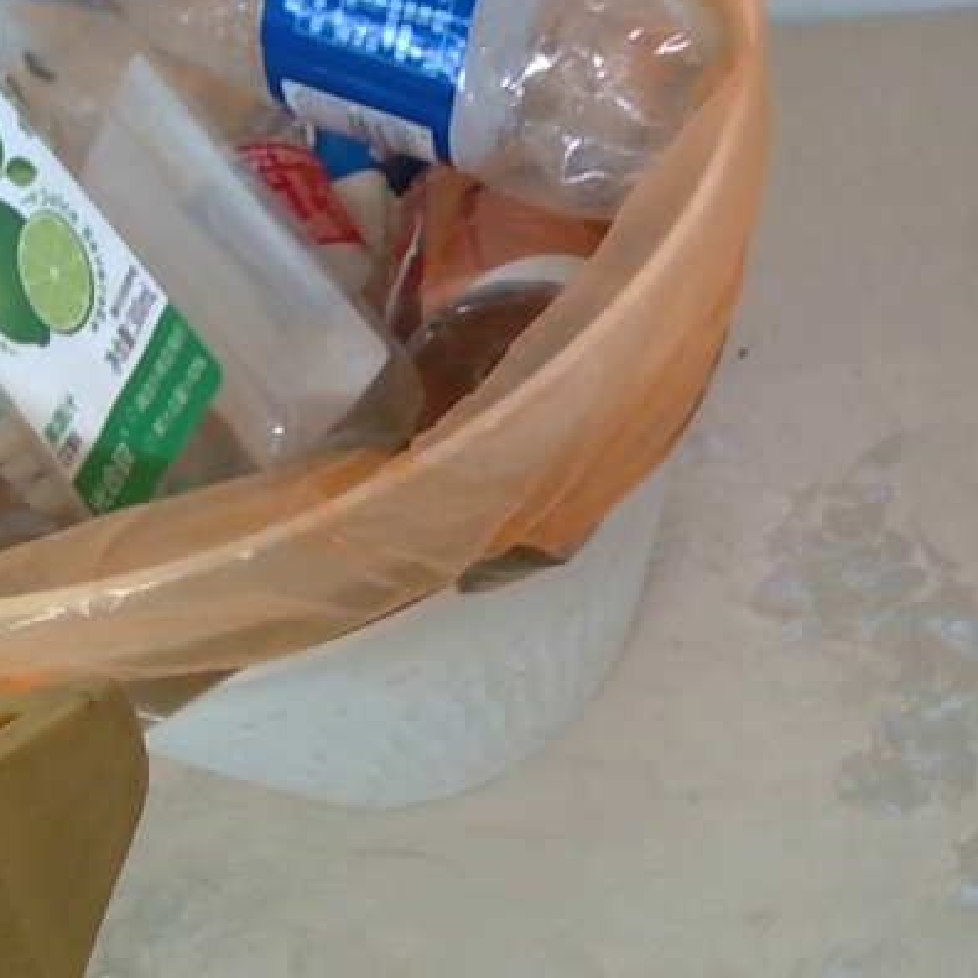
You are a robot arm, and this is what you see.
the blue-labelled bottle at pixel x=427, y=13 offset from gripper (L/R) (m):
left by 0.039
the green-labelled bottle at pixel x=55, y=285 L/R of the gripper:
left
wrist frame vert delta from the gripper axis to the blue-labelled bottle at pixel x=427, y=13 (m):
up by 0.051
